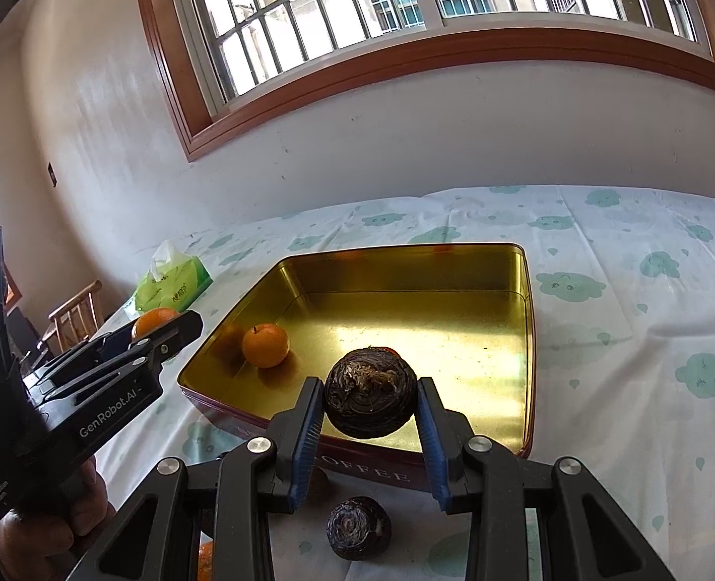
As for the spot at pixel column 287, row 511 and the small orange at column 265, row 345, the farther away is the small orange at column 265, row 345.
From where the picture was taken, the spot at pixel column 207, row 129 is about 71 cm away.
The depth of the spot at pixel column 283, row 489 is 6 cm.
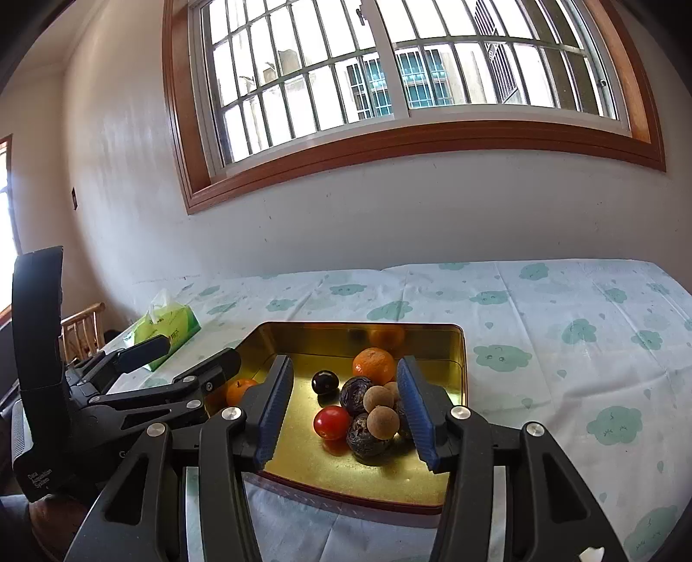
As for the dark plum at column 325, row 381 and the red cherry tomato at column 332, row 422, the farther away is the dark plum.
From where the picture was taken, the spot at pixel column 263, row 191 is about 69 cm away.
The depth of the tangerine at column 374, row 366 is 24 cm.
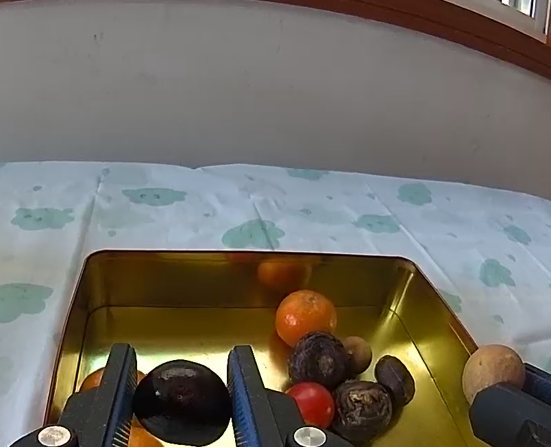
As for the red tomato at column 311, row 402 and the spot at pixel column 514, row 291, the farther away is the spot at pixel column 514, row 291.
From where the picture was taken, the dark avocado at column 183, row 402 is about 10 cm away.
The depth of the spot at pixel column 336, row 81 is 64 cm.
